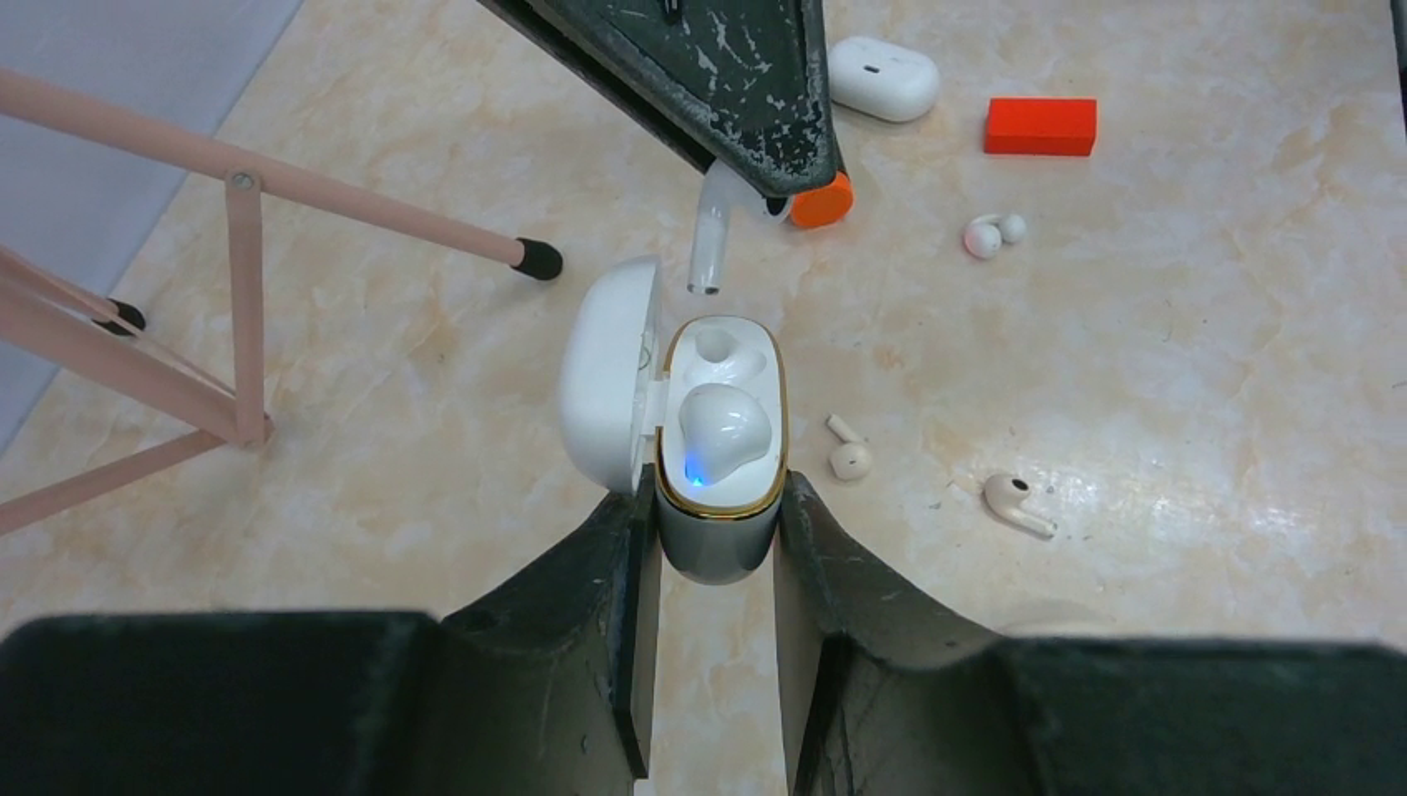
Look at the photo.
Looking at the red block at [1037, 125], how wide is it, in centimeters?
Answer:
2.8
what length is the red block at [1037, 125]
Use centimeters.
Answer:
5.1
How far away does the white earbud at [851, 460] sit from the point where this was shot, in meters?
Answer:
0.302
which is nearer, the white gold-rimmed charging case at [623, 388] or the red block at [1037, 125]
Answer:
white gold-rimmed charging case
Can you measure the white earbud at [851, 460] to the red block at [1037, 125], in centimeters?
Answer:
19.7
